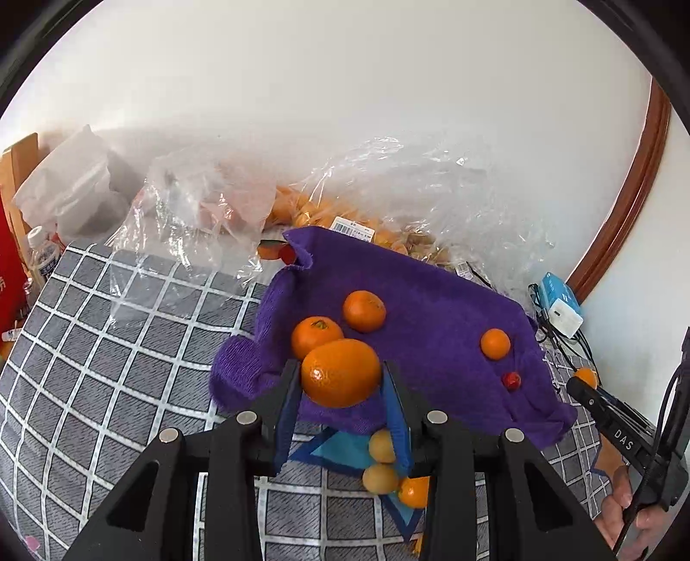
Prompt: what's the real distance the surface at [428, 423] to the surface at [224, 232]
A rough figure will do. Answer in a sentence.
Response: They're about 254mm apart.

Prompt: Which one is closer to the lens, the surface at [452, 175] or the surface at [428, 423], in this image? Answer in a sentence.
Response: The surface at [428, 423] is nearer.

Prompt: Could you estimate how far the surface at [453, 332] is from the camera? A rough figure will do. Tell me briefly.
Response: Somewhere near 296mm.

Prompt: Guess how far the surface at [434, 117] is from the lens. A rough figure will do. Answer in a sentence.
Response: It's 321mm away.

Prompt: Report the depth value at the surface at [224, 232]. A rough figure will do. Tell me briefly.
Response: 250mm or so.

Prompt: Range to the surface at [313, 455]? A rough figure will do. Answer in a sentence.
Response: It's about 163mm away.

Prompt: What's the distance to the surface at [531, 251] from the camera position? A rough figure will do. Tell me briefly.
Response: 361mm from the camera.

